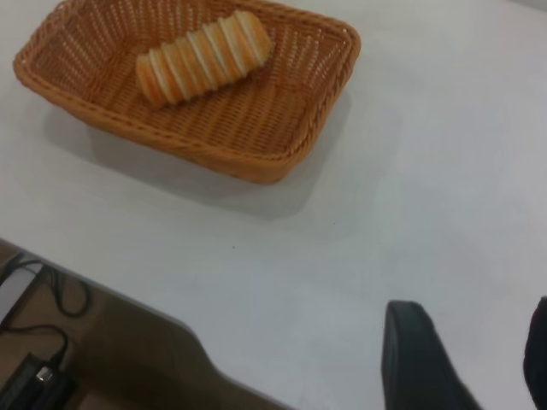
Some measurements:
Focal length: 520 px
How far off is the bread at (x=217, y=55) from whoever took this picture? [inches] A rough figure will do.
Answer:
Maybe 21 in.
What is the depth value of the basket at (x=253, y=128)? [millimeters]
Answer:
558 mm from the camera.
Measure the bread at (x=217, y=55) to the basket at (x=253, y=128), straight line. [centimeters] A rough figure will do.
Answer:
Estimated: 8 cm.
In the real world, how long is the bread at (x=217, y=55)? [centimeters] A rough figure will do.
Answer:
It's 14 cm long.
